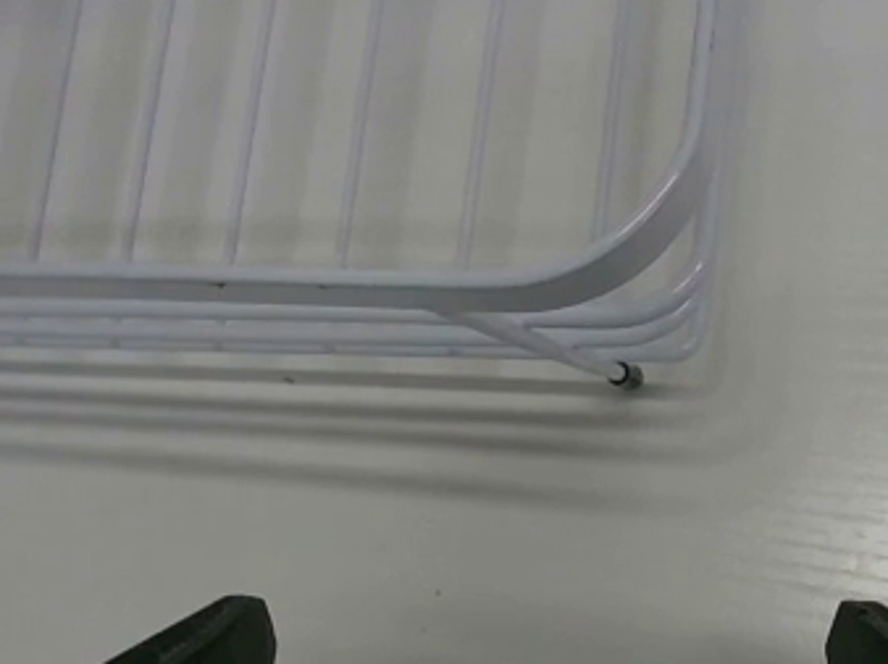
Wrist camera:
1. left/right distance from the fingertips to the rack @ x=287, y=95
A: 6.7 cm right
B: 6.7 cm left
B: 6.7 cm left
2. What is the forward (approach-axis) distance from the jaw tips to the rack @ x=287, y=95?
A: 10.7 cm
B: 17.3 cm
B: 17.3 cm
